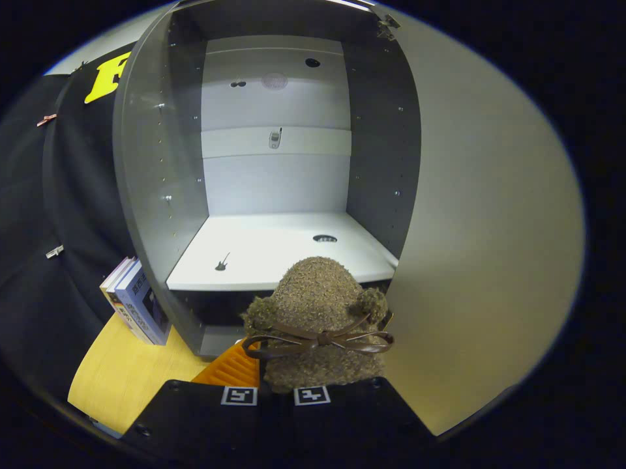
- From this vantage point, how far off is the white shelf at (272, 253)?
(a) 12.2 inches
(b) 18.6 inches
(c) 8.0 inches
- a
- I need to know which of the point at (398, 219) and the open shoe cabinet at (162, 163) is farther from the camera.
(a) the open shoe cabinet at (162, 163)
(b) the point at (398, 219)
- b
- Find the depth of the point at (273, 230).
(a) 15.6 inches
(b) 8.6 inches
- a
- Which is nearer in depth, the point at (441, 329) or the point at (135, 176)?
(a) the point at (135, 176)
(b) the point at (441, 329)
- a
- I'm checking: the point at (117, 248) further than 8 inches from the camera?
(a) No
(b) Yes
- b
- Please report the distance between the lens and the point at (284, 127).
(a) 52.2 inches
(b) 16.0 inches
(c) 8.9 inches
(d) 28.9 inches
- b
